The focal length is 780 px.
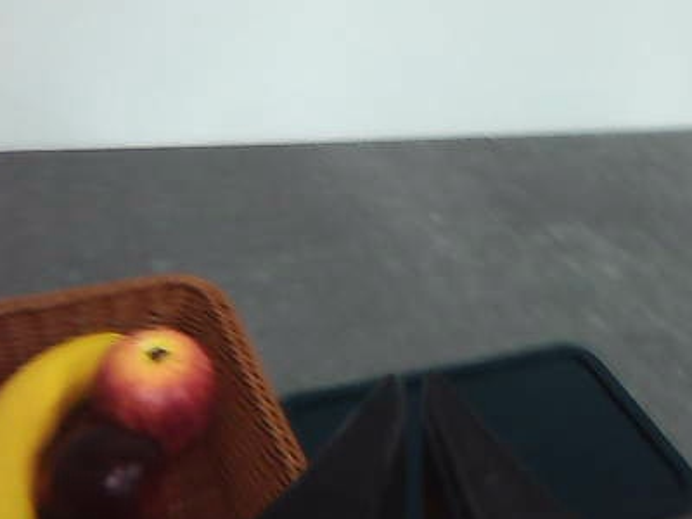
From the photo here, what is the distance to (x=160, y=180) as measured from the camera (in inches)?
29.80

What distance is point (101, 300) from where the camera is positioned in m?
0.523

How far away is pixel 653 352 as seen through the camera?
656 mm

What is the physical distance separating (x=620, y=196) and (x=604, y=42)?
0.642 ft

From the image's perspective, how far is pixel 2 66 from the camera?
2.325 feet

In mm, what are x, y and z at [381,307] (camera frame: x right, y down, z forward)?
(29, 39, 652)

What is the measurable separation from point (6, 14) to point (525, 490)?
27.86 inches

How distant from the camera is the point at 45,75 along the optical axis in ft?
2.382

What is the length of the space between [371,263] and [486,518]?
24.36 inches

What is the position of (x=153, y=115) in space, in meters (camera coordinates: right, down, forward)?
(-0.189, -0.143, 0.784)

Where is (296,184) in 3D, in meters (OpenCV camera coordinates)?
(-0.049, -0.075, 0.787)

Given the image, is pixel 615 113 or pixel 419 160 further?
pixel 615 113

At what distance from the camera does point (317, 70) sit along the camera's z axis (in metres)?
0.812

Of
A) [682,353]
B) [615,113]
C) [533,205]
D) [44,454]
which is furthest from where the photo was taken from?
[615,113]

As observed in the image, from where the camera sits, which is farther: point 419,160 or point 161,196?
point 419,160

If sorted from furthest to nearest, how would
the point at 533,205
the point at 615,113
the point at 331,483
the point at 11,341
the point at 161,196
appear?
the point at 615,113
the point at 533,205
the point at 161,196
the point at 11,341
the point at 331,483

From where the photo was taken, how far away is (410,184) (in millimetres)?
822

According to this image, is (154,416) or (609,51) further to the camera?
(609,51)

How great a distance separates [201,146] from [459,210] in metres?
0.273

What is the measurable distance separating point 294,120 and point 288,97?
29mm

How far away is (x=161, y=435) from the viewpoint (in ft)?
1.475

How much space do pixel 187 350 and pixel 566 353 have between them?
1.035 feet

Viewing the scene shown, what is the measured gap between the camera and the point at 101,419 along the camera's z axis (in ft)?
1.477
